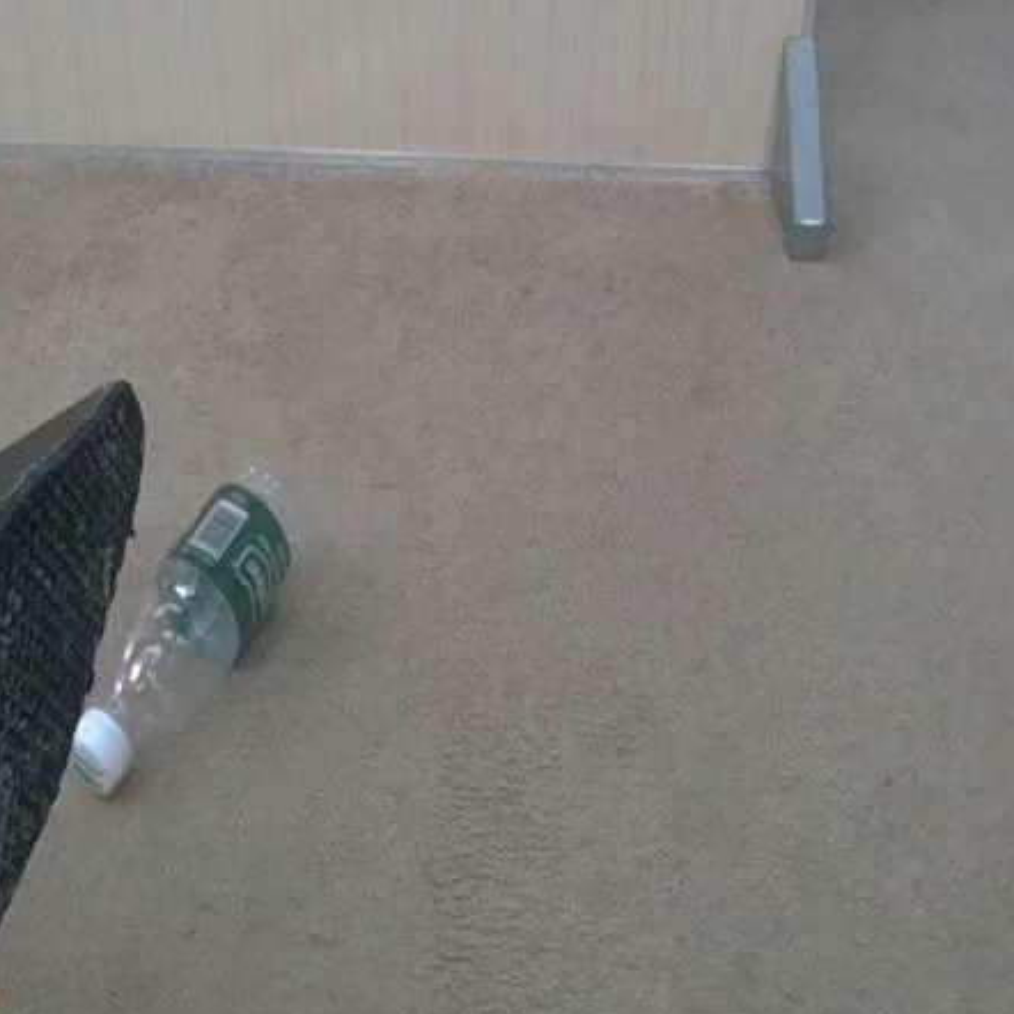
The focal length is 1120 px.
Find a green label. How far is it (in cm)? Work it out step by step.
Position in the image: (235, 547)
Opposite edges: (214, 582), (286, 536)
Size in the image = √((286 - 214)² + (582 - 536)²) = 85 px
Physical size ≈ 4.7 cm
Depth = focal length · physical size / size in the image = 1120 · 4.7 / 85 = 61.9 cm
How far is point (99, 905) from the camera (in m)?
0.518
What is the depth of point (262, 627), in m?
0.648
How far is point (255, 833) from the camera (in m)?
0.546
